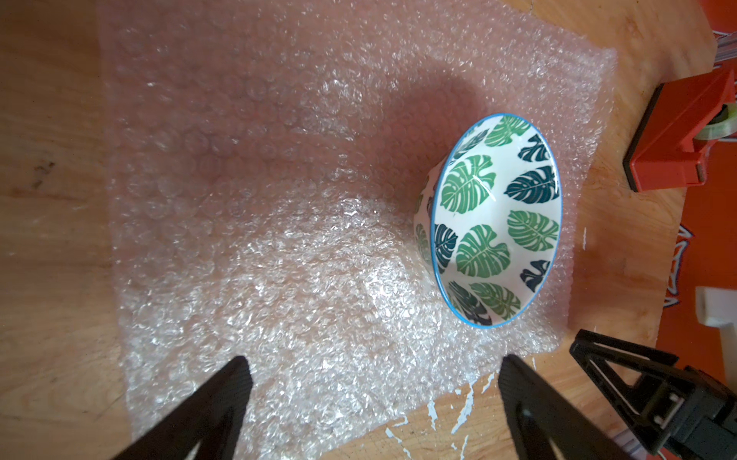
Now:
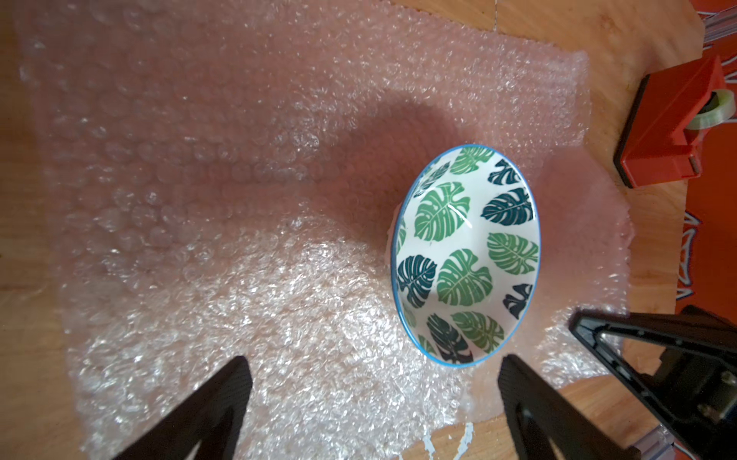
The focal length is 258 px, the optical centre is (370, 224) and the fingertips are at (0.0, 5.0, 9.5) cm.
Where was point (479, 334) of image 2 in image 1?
[497, 303]
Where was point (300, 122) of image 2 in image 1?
[347, 74]
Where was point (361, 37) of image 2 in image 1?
out of view
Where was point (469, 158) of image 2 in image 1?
[506, 129]
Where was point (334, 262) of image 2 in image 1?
[365, 219]
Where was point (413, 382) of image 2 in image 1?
[426, 347]
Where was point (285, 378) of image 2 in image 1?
[311, 325]
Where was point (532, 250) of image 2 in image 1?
[553, 228]
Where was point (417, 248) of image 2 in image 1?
[442, 217]
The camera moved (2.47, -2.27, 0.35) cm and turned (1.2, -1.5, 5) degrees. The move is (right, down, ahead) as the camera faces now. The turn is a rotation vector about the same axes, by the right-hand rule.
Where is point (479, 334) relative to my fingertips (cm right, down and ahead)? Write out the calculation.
Same point in image 1: (497, 303)
Lens distortion: small
Corrected for the turn = (497, 303) rotated by (-1.2, 1.5, -5) degrees = (513, 298)
Shift in y = 298 - 334 = -36 px
Pixels from centre = 298 - 224 = 74 px
Depth = (focal length * move down - pixels from centre * move ahead) / shift = (258 * (-2.27) - 74 * 0.35) / (-36) = (-585.66 - 25.9) / (-36) = -611.56 / (-36) = 17.0 cm
Right of the camera ≈ 7.2 cm
Down from the camera ≈ 6.8 cm
From the fingertips = (right, down, depth) - fingertips = (7.2, 6.8, 17.0) - (0.0, 5.0, 9.5) = (7.2, 1.8, 7.5) cm
Between the fingers? no
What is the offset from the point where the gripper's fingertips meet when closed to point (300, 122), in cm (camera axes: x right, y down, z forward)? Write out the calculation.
Same point in image 1: (347, 74)
Lens distortion: small
Corrected for the turn = (347, 74) rotated by (-1.2, 1.5, -5) degrees = (341, 84)
Shift in x = 341 - 300 = 41 px
Pixels from centre = 341 - 370 = -29 px
Depth = (focal length * move right - pixels from centre * move ahead) / shift = (258 * 2.47 - (-29) * 0.35) / 41 = (637.26 - (-10.15)) / 41 = 647.41 / 41 = 15.8 cm
Right of the camera ≈ -4.3 cm
Down from the camera ≈ -5.9 cm
From the fingertips = (right, down, depth) - fingertips = (-4.3, -5.9, 15.8) - (0.0, 5.0, 9.5) = (-4.3, -10.9, 6.3) cm
Between the fingers? no
